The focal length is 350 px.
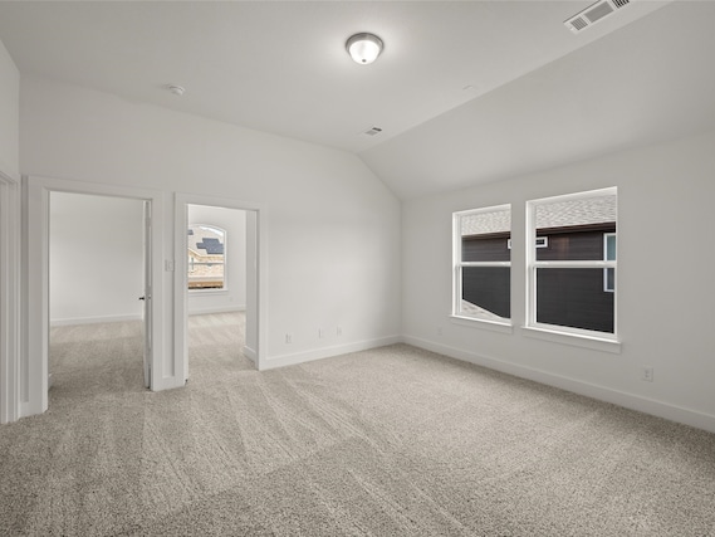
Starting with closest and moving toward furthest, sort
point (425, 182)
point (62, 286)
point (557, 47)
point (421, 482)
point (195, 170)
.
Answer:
point (421, 482), point (557, 47), point (195, 170), point (425, 182), point (62, 286)

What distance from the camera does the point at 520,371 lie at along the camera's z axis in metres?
3.94

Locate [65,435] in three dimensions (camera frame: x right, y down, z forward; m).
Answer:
(-2.17, 1.25, 2.62)

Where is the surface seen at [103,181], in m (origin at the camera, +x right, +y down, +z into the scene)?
(-2.36, -0.81, 3.27)

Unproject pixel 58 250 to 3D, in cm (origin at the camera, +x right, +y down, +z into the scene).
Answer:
(-605, -35, 712)

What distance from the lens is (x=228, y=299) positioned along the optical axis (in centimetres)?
920

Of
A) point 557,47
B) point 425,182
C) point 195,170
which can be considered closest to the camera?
point 557,47

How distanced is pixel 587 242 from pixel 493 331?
1.48 metres

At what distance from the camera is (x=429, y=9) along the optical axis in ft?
6.99

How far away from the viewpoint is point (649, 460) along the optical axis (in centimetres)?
229

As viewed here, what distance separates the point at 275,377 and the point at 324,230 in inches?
77.6

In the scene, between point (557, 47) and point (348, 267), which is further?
point (348, 267)

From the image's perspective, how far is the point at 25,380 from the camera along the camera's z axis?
298 centimetres

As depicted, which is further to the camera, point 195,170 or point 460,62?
point 195,170

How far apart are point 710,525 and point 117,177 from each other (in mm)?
4878

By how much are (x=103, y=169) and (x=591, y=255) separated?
5.29 metres

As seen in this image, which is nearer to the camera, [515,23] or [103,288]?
[515,23]

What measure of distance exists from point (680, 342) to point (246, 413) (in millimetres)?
3691

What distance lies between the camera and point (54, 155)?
307cm

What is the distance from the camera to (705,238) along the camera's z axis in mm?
2705

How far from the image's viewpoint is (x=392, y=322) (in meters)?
5.52

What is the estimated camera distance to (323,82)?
3022 millimetres

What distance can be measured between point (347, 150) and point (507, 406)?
369cm
